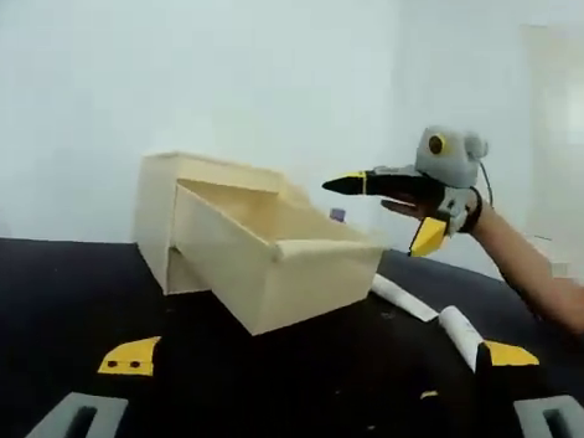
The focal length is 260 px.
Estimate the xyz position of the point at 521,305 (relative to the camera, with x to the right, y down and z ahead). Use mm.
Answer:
(455, 173, 353)

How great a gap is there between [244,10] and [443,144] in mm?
474

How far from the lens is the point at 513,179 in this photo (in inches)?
21.05

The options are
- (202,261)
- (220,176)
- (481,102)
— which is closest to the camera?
(202,261)

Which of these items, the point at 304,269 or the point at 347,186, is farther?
the point at 347,186

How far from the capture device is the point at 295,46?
1.731 feet

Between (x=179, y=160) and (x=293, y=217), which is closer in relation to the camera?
(x=179, y=160)

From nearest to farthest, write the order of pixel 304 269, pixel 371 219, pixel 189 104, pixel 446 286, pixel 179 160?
pixel 304 269 → pixel 179 160 → pixel 189 104 → pixel 446 286 → pixel 371 219

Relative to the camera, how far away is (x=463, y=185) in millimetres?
260

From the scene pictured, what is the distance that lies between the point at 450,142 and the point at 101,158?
48.7 centimetres

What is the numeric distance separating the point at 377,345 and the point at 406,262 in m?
0.485

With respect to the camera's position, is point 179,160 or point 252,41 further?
point 252,41

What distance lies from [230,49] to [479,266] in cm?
83.6

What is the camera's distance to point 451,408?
124 mm

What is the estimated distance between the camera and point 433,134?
262mm

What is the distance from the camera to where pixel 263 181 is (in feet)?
1.008

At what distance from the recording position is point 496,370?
0.209ft

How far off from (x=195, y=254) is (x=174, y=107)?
0.317 metres

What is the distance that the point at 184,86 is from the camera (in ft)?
1.286

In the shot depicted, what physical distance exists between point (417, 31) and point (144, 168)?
3.341 feet

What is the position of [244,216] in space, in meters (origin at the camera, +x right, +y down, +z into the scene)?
(-0.055, -0.003, 0.301)

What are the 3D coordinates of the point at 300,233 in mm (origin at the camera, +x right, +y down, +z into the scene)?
(9, 16, 284)

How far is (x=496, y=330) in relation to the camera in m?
0.251
